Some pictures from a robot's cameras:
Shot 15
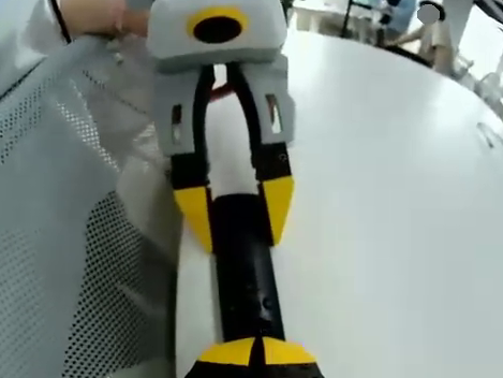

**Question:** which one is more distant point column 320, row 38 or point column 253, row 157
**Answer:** Point column 320, row 38.

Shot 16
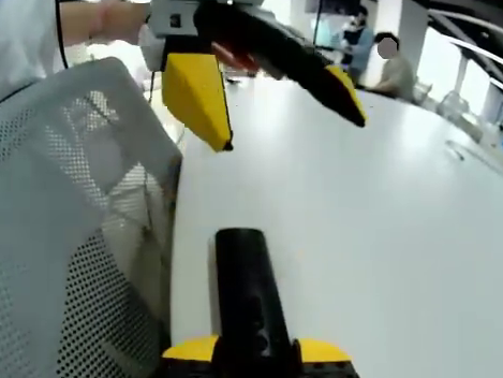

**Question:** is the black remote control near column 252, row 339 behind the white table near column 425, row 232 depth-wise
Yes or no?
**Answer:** No.

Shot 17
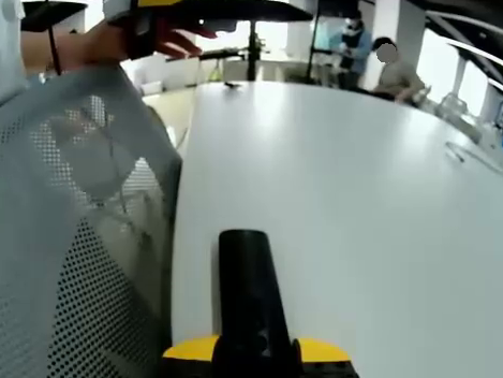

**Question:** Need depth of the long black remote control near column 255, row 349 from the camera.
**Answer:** 0.088 m.

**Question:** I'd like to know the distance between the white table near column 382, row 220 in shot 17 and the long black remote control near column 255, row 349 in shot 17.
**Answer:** 0.173 m.

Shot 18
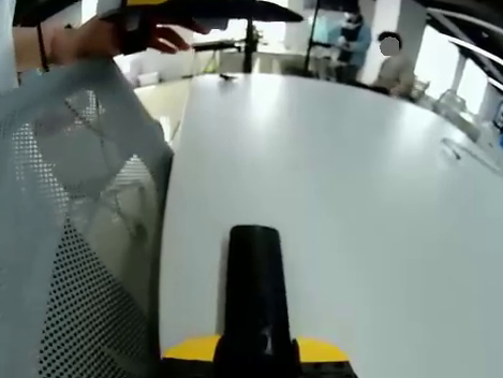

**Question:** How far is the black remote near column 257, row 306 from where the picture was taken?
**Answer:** 0.108 m.

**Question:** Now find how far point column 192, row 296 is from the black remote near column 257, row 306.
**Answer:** 0.046 m.

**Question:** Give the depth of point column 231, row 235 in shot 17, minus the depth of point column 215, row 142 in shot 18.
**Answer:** -0.136 m.

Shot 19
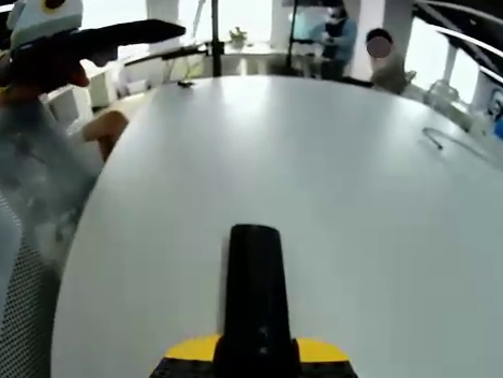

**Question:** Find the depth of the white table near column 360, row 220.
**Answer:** 0.191 m.

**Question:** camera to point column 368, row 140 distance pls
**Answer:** 0.339 m.

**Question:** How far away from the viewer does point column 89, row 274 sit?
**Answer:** 0.137 m.

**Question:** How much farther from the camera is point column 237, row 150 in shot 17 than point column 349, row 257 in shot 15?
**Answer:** 0.133 m.

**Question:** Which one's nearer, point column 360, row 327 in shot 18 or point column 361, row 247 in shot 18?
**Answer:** Point column 360, row 327 in shot 18.

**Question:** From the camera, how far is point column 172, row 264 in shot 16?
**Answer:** 0.149 m.

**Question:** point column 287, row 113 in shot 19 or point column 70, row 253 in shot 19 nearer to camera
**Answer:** Point column 70, row 253 in shot 19.

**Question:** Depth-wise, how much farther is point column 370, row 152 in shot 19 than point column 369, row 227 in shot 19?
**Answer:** 0.118 m.

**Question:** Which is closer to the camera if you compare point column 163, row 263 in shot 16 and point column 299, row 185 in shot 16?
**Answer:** Point column 163, row 263 in shot 16.

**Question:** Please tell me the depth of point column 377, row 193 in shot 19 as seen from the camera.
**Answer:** 0.225 m.

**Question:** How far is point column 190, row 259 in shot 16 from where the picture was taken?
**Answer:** 0.153 m.

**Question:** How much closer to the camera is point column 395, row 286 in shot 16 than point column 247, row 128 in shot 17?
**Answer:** 0.212 m.

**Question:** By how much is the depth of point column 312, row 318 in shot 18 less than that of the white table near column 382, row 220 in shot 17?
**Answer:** 0.074 m.

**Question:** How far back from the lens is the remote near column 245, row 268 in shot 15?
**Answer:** 0.134 m.

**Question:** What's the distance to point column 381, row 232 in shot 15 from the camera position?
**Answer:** 0.167 m.

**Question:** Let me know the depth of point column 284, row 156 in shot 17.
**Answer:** 0.281 m.

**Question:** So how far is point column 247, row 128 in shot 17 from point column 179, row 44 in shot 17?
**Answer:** 0.178 m.

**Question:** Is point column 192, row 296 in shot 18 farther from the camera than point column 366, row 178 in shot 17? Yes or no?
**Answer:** No.

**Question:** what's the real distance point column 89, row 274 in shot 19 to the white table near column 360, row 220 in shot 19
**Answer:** 0.239 m.

